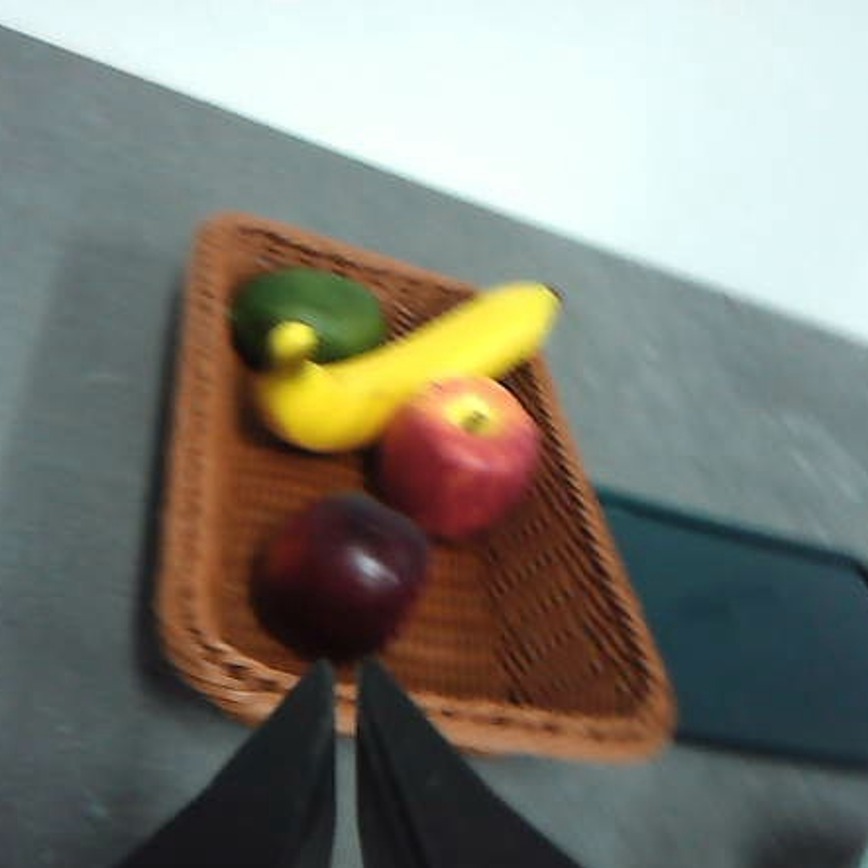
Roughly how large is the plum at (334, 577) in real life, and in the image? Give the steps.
True span ≈ 6.4 cm
Opposite edges: (292, 649), (379, 504)
Span in pixels = √((379 - 292)² + (649 - 504)²) = 169 px
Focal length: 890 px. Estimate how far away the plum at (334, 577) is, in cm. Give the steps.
Depth = focal length × true span / span in pixels = 890 × 6.4 / 169 = 33.7 cm
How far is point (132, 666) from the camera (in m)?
0.33
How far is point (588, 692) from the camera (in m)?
0.35
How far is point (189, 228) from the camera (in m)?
0.55
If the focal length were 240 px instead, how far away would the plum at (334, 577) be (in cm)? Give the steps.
Depth = focal length × true span / span in pixels = 240 × 6.4 / 169 = 9.1 cm
